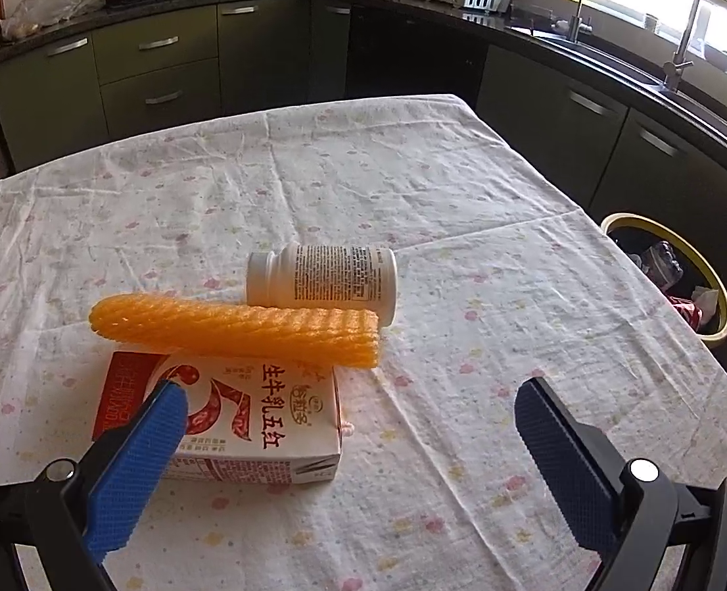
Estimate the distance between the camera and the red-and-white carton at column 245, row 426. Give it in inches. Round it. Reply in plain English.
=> Close to 6in.
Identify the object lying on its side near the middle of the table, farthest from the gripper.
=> It is a white bottle with a printed label, like a pill or supplement bottle.
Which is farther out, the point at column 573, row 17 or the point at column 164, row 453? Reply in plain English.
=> I think the point at column 573, row 17.
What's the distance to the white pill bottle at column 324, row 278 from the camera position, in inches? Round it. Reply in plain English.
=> Roughly 8in from the viewpoint.
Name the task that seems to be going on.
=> Possibly picking up items from a table
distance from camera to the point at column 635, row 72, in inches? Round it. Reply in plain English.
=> Close to 33in.
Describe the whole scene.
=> A gripper with two blue-padded fingers reaches over a table covered with a white cloth dotted with small coloured spots. Several items are grouped on the left half of the table, and the right half is mostly clear. Behind it are dark green kitchen cabinets, a counter with a tap, and an open bin with rubbish in it.
